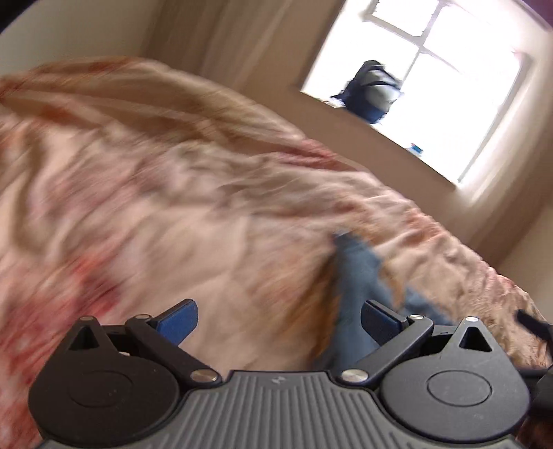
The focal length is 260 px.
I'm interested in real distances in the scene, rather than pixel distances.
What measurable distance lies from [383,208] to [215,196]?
0.973ft

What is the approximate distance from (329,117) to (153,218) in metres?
1.547

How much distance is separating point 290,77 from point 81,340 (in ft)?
5.742

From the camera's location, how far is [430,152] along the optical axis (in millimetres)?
1778

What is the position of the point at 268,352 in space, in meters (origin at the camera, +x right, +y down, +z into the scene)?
(-0.009, 0.090, 0.190)

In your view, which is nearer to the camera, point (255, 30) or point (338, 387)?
point (338, 387)

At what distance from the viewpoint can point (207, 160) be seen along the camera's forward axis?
0.341 m

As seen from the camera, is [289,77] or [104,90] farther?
[289,77]

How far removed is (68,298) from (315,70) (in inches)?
68.37

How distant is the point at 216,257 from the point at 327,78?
1862 millimetres

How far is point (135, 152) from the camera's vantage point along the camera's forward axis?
0.969ft

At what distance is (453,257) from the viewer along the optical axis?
43.5 centimetres

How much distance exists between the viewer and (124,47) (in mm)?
1273

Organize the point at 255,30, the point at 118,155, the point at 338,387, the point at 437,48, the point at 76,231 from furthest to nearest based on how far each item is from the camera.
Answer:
the point at 437,48, the point at 255,30, the point at 118,155, the point at 76,231, the point at 338,387

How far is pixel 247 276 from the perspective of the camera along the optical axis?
0.233 meters

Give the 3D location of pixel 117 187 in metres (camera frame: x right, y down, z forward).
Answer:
(-0.179, -0.058, 0.239)

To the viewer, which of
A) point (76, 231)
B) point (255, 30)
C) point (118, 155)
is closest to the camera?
point (76, 231)

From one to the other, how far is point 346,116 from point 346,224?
1384 mm

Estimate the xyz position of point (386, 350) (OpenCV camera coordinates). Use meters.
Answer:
(0.034, 0.036, 0.072)

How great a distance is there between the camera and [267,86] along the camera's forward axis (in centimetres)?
149.3

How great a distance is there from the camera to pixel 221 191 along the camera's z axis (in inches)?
12.43

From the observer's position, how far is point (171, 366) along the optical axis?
6.3cm

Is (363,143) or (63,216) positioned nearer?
(63,216)
